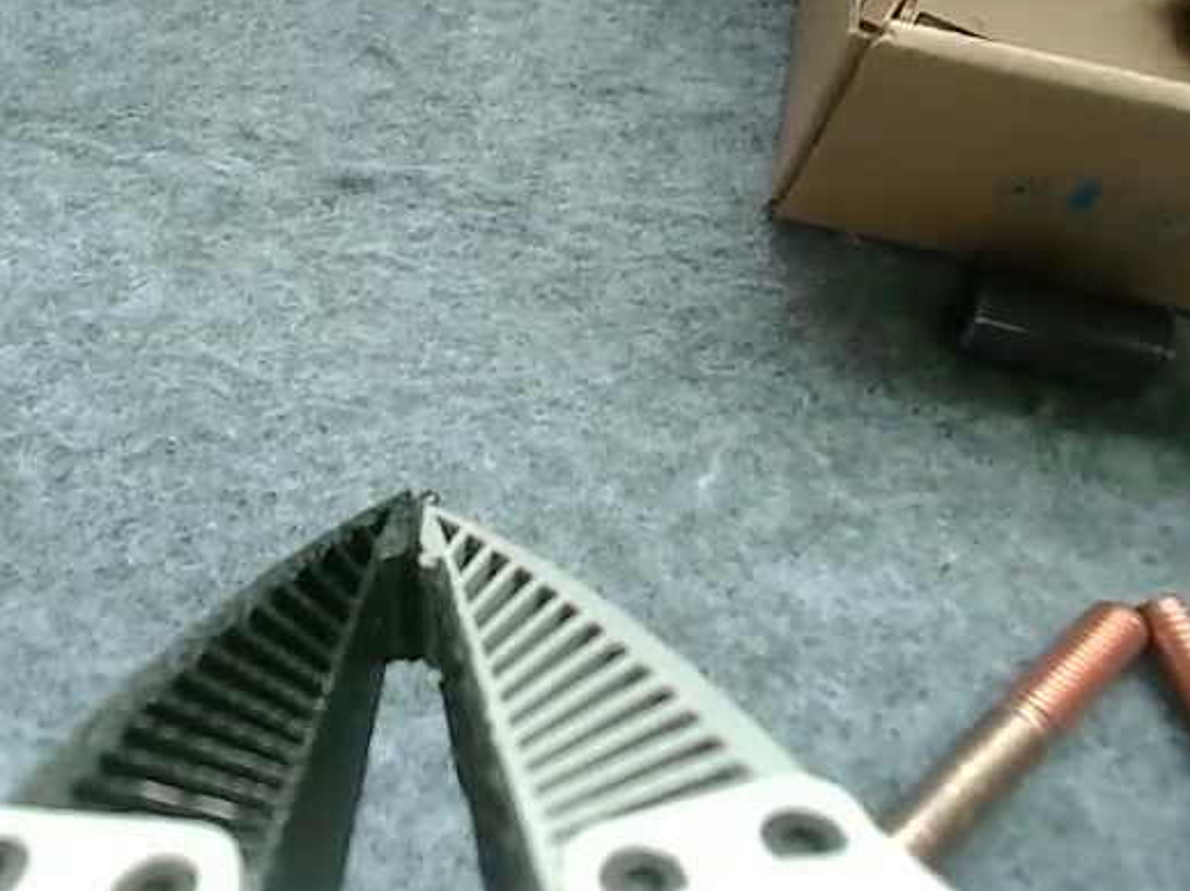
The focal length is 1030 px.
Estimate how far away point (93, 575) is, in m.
0.17
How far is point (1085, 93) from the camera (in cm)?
16.0
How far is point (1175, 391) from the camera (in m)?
0.19
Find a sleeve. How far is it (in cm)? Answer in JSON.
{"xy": [1064, 327], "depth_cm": 18.1}
